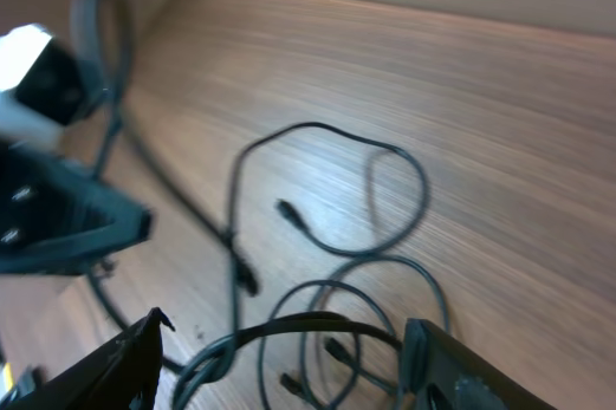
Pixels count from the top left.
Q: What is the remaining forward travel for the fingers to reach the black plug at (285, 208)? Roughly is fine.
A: 35cm
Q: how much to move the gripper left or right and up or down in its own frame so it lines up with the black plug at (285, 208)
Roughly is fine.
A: 1cm to the left; 14cm down
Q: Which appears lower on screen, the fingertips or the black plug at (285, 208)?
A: the fingertips
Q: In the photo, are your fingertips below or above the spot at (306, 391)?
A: above
